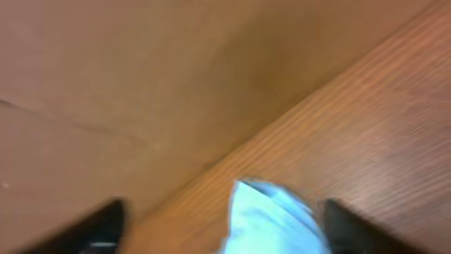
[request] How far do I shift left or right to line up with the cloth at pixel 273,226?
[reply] My estimate is 5.9 cm to the right.
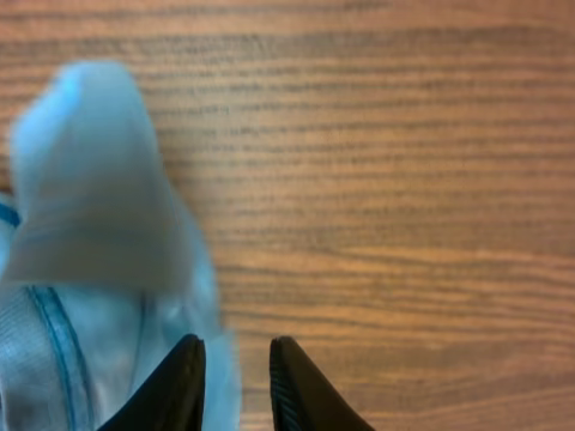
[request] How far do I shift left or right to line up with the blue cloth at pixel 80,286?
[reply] My estimate is 6.4 cm to the left.
